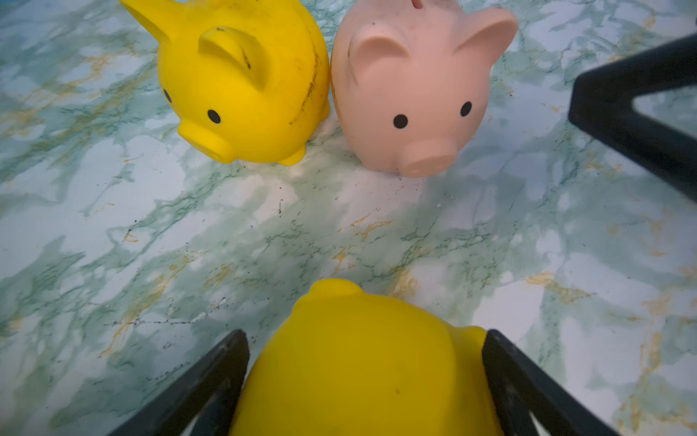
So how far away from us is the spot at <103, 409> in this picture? 15.0 cm
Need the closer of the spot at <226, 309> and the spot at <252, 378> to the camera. the spot at <252, 378>
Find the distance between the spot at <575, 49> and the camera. 24.2 cm
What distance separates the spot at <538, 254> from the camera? 17.4 cm
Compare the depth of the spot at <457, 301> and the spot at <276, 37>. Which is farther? the spot at <457, 301>
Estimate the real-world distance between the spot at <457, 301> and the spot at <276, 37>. 18.7 cm
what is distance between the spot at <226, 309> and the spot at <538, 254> 22.2 cm
